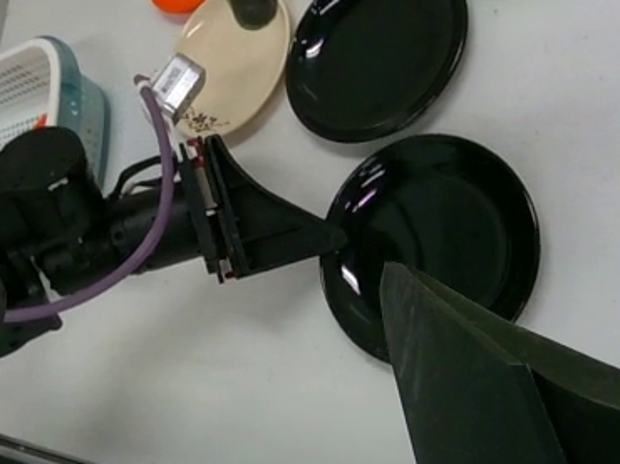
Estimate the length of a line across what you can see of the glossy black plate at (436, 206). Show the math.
True size ≈ 14.4 cm
Opposite edges: (322, 273), (532, 204)
Apparent size = sqrt((532 - 322)^2 + (273 - 204)^2) = 221 px
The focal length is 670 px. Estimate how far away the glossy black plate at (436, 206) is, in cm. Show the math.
Distance = focal length * true size / apparent size = 670 * 14.4 / 221 = 43.7 cm
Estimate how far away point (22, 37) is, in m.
0.922
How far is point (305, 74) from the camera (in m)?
0.526
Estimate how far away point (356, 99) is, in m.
0.489
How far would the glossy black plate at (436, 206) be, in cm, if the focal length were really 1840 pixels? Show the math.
Distance = focal length * true size / apparent size = 1840 * 14.4 / 221 = 119.9 cm
